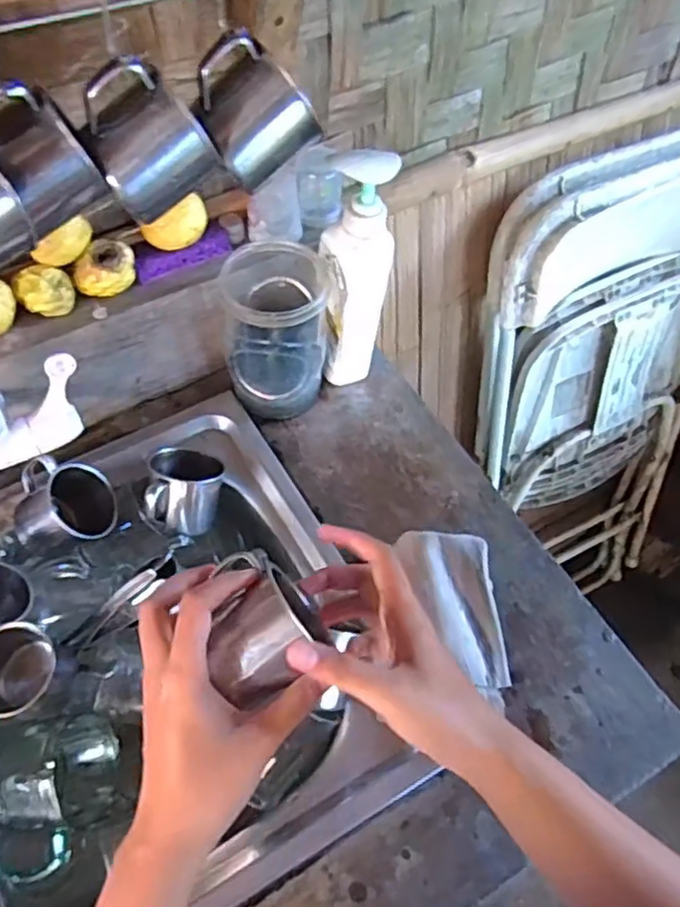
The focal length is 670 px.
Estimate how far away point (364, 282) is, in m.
0.593
